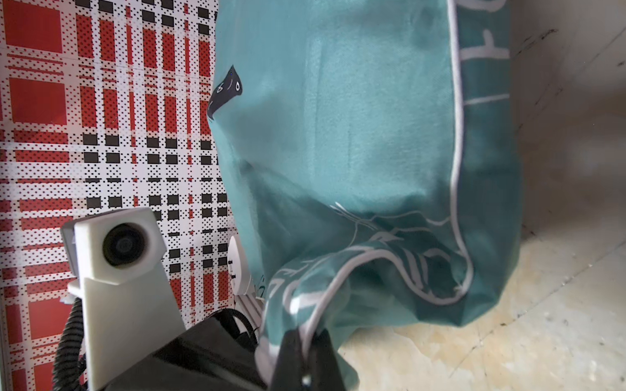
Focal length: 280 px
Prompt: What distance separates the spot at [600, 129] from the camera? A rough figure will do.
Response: About 12 cm.

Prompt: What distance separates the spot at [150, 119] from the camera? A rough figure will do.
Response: About 55 cm.

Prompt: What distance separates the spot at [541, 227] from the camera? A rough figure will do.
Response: About 14 cm.

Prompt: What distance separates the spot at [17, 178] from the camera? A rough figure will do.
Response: About 45 cm.

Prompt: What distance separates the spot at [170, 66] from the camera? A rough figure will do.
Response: About 56 cm.

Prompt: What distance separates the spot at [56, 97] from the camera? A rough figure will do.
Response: About 47 cm.

